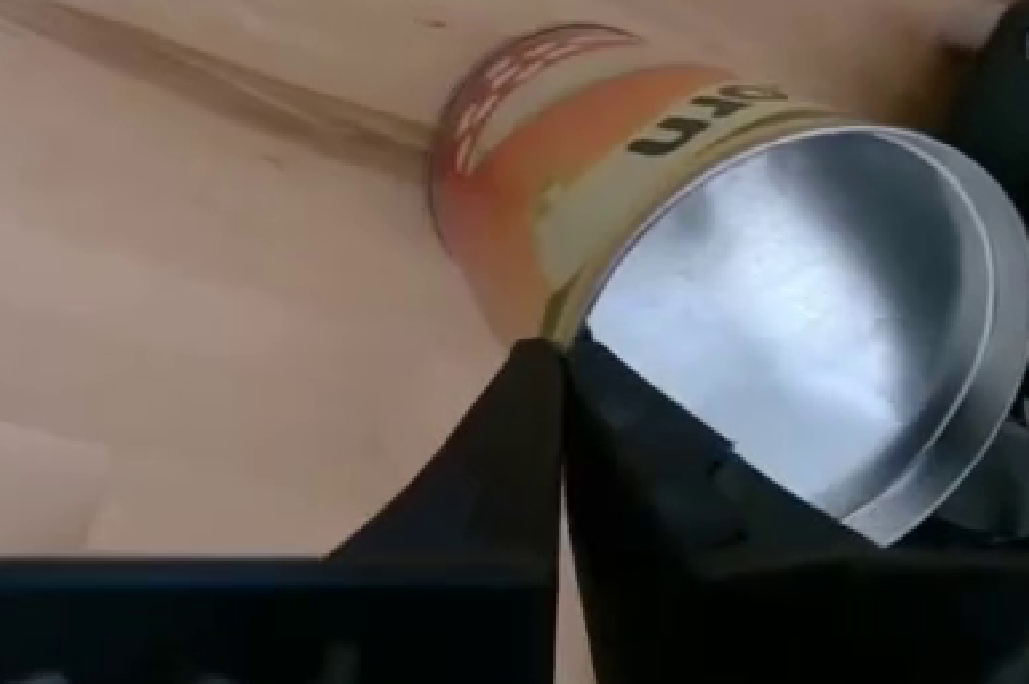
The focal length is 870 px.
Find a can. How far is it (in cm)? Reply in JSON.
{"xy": [776, 244], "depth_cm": 13.3}
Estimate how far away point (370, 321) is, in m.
0.205
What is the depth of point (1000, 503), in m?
0.222
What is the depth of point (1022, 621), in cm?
3.6
